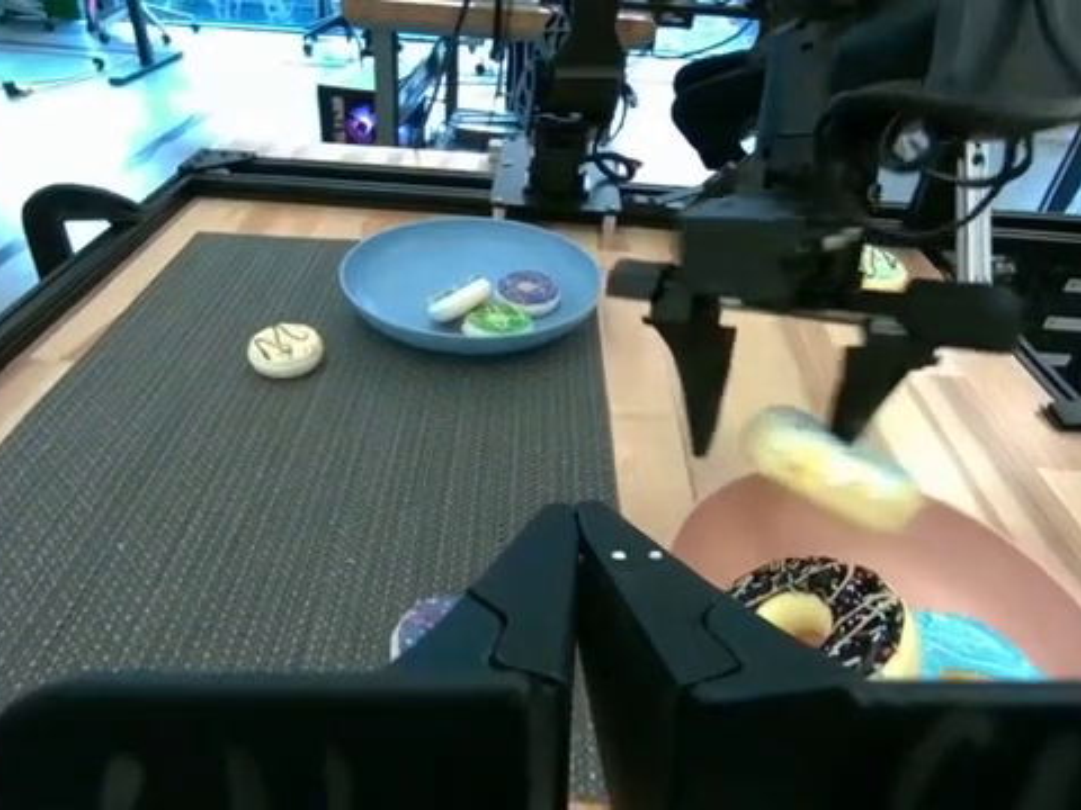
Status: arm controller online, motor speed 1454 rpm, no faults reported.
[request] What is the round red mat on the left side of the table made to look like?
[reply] The mat on the left side of the table is not round and red; it is dark gray with straight edges and a woven look.
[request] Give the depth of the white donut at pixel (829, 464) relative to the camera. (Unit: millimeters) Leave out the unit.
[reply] 329
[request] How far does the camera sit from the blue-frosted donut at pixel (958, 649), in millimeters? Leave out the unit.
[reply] 298
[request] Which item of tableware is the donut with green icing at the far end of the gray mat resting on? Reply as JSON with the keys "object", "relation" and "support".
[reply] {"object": "green-iced donut", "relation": "on", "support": "blue plate"}
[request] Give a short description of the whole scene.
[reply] Black robot grippers are working over a wooden table partly covered by a textured mat. Toy-like donuts with different icings are spread between dishes and the mat, and one is blurred near a gripper's fingers. Behind the table is a bright room with cables, equipment and a seated person's dark-clothed legs.
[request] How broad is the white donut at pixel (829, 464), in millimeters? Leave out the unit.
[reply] 31
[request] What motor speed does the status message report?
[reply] The status message reports a motor speed of 1454 rpm.
